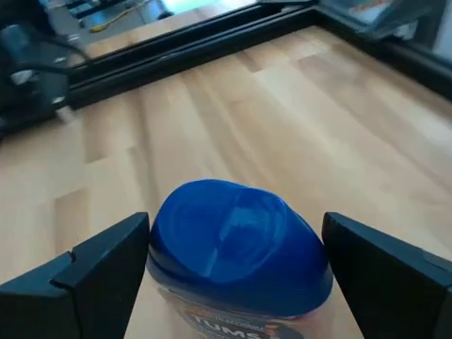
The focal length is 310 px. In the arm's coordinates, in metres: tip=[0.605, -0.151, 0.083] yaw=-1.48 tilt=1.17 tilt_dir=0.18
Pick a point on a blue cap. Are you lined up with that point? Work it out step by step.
Blue cap: pixel (236, 257)
Spot straight below the gripper: (240, 223)
Error right in the image: about -0.001 m
Error up in the image: about -0.018 m
Image right, in the arm's axes = (cos(yaw), sin(yaw)) = (cos(-1.48), sin(-1.48)) = (0.091, -0.996)
Image up, in the arm's axes = (-sin(yaw), cos(yaw)) = (0.996, 0.091)
Move = error right * image right + error up * image up = -0.001 * (0.091, -0.996) + (-0.018) * (0.996, 0.091) = (-0.018, -0.001) m
Target = tip + move = (0.605, -0.151) + (-0.018, -0.001) = (0.587, -0.152) m
Distance to move = sqrt((-0.018)^2 + (-0.001)^2) = 0.018 m
Lined up (within 0.02 m)? 0.018 < 0.02, so yes
